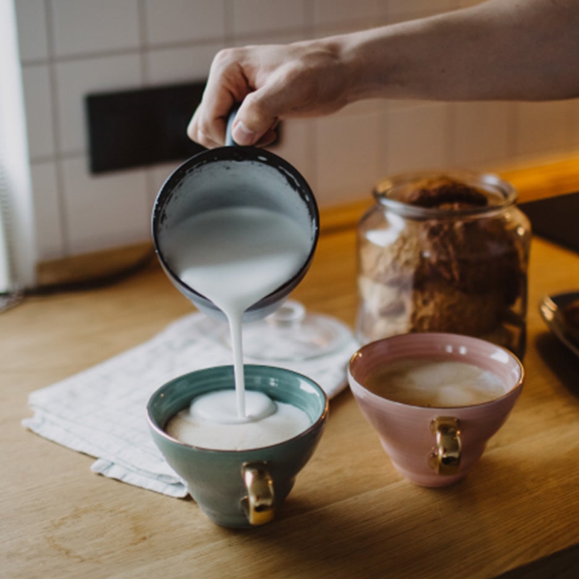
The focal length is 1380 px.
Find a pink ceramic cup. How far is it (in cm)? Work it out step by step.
Location: (435, 427)
Opposite edges: (366, 419), (520, 389)
Apparent size = sqrt((520 - 366)**2 + (419 - 389)**2) = 157 px
Physical size ~ 9.8 cm
Depth = focal length * physical size / apparent size = 1380 * 9.8 / 157 = 86.1 cm
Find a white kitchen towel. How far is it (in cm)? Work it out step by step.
Location: (128, 392)
Opposite edges: (25, 426), (351, 339)
Apparent size = sqrt((351 - 25)**2 + (426 - 339)**2) = 337 px
Physical size ~ 23.9 cm
Depth = focal length * physical size / apparent size = 1380 * 23.9 / 337 = 97.9 cm
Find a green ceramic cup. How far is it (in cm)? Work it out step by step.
Location: (241, 469)
Opposite edges: (175, 470), (327, 409)
Apparent size = sqrt((327 - 175)**2 + (470 - 409)**2) = 164 px
Physical size ~ 9.7 cm
Depth = focal length * physical size / apparent size = 1380 * 9.7 / 164 = 81.6 cm
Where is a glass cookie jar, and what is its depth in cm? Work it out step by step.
Location: (445, 258)
Opposite edges: (358, 238), (526, 278)
Apparent size = sqrt((526 - 358)**2 + (278 - 238)**2) = 173 px
Physical size ~ 12.5 cm
Depth = focal length * physical size / apparent size = 1380 * 12.5 / 173 = 99.7 cm
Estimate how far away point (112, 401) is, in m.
0.972
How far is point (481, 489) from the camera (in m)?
0.882
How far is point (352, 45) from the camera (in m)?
0.955
